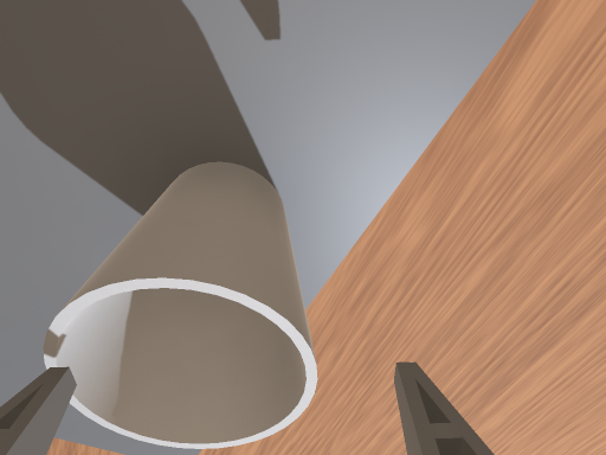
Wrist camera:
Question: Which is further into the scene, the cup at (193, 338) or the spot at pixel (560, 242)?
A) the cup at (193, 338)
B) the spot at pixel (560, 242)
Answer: B) the spot at pixel (560, 242)

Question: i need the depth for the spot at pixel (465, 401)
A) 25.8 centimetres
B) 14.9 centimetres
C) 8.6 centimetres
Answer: A) 25.8 centimetres

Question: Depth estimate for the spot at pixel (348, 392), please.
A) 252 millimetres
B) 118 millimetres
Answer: A) 252 millimetres

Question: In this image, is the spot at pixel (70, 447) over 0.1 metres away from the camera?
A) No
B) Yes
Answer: B) Yes

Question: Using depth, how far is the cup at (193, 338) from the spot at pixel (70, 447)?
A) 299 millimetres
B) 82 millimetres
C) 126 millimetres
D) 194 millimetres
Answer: D) 194 millimetres

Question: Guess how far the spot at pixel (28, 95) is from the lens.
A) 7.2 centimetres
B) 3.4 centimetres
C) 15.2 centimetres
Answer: C) 15.2 centimetres

